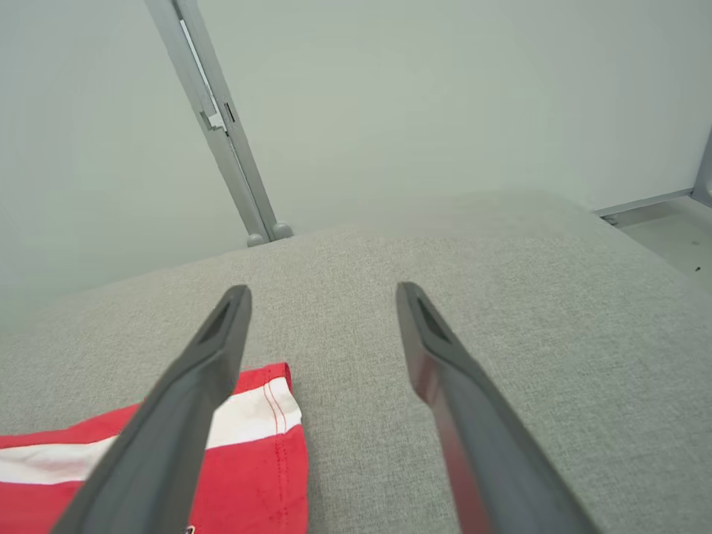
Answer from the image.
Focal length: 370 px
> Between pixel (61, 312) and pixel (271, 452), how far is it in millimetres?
386 mm
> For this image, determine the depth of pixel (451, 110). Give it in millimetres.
672 mm
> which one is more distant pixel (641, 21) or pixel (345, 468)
Pixel (641, 21)
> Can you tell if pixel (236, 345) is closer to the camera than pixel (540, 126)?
Yes
